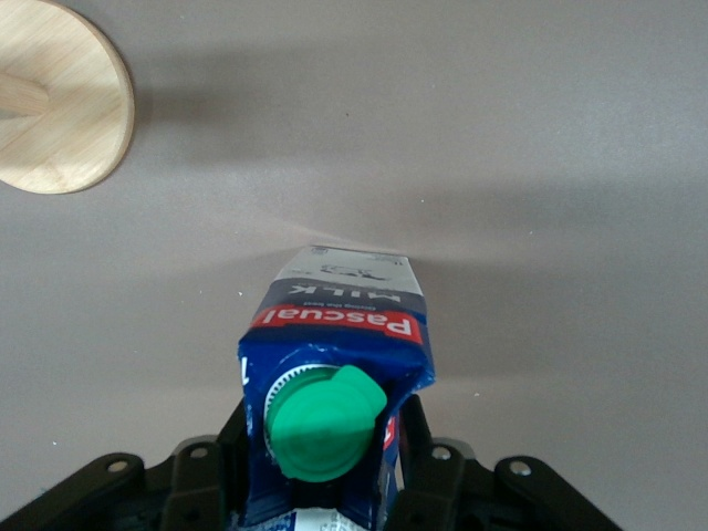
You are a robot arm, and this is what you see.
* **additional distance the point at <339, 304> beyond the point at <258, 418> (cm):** 3.6
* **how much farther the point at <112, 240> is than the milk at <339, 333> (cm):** 17.9
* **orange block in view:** no
